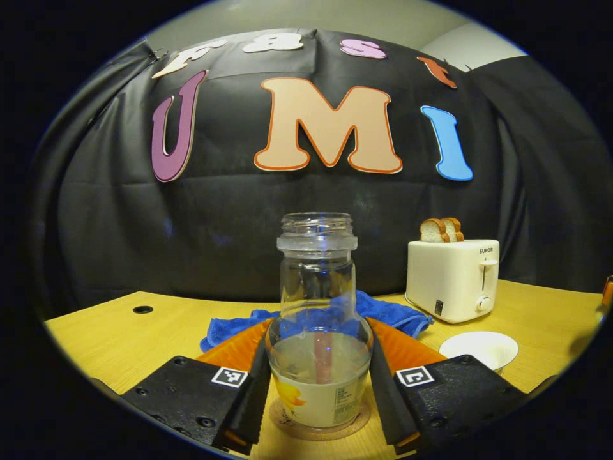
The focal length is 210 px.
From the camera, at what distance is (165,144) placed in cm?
38.2

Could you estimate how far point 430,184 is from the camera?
455 millimetres

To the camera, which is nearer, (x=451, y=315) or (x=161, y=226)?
(x=451, y=315)

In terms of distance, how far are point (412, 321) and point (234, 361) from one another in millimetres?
260

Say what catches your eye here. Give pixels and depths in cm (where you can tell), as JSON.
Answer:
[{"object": "round coaster", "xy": [321, 434]}, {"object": "bottle", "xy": [318, 332], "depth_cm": 8.6}]

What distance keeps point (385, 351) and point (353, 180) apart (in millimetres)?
407

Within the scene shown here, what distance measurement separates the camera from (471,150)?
432mm

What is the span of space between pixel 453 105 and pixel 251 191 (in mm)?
749

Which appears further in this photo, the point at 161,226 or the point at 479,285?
the point at 161,226

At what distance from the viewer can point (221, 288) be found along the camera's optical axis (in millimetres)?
442

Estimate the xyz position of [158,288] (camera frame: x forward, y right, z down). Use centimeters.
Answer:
(43.4, -41.5, 17.8)

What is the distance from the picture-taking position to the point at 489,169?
41.6 cm

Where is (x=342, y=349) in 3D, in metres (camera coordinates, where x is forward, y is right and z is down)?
(0.083, 0.017, 0.066)

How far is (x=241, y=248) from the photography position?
43.4 centimetres

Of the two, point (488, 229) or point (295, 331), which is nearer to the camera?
point (295, 331)

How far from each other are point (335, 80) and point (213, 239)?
57.6 cm

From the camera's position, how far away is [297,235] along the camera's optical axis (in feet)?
0.300

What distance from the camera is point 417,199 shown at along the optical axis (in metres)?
0.452
